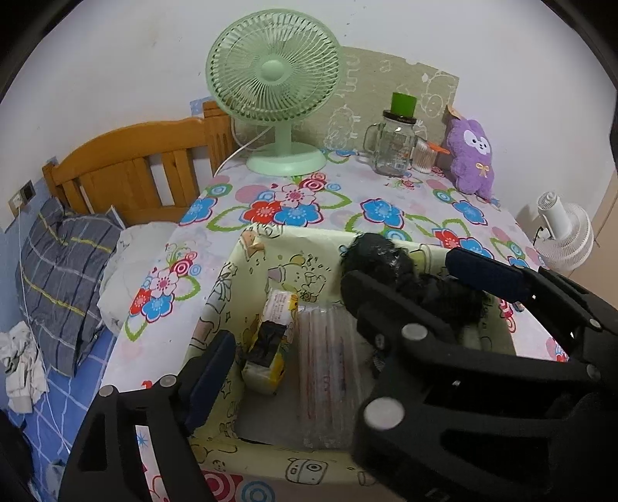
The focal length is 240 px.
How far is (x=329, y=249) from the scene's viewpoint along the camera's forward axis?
17.4 cm

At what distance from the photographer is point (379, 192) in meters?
0.419

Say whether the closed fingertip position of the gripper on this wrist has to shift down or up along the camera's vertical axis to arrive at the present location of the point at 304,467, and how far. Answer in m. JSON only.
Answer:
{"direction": "down", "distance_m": 0.047}

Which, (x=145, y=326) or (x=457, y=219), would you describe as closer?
(x=145, y=326)

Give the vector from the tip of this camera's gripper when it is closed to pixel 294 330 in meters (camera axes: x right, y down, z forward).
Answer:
(-0.013, 0.011, 0.045)

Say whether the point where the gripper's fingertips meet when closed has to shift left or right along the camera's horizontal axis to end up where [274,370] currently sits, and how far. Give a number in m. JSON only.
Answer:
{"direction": "left", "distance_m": 0.024}

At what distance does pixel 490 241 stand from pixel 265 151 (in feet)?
1.631

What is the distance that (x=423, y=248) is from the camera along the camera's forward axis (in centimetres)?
16.7

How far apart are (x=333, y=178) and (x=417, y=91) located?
1.152 ft

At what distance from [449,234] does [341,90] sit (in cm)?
41.9

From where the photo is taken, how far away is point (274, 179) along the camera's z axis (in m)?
0.429

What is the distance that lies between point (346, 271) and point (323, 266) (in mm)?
20

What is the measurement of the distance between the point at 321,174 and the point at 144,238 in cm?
41.1

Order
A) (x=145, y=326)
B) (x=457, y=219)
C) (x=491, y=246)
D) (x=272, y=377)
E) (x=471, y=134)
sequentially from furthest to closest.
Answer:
(x=471, y=134), (x=457, y=219), (x=491, y=246), (x=145, y=326), (x=272, y=377)

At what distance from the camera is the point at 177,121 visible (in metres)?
0.465

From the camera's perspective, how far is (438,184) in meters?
0.480

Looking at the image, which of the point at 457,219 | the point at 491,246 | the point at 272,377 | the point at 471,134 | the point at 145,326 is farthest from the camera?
the point at 471,134

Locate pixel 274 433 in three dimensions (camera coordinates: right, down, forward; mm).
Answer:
(-28, 126, 150)

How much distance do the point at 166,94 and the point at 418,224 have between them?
2.264ft

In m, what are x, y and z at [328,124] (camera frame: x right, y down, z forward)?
(0.044, -0.367, 0.520)

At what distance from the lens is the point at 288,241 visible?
174 millimetres

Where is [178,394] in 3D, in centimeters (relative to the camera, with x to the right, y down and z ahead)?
(-4.7, 4.4, 6.6)

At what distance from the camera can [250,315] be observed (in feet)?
0.576

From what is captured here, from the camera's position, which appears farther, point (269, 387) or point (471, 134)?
point (471, 134)

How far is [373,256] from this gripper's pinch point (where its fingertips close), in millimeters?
64

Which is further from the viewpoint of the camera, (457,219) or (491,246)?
(457,219)

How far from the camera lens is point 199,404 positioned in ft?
0.221
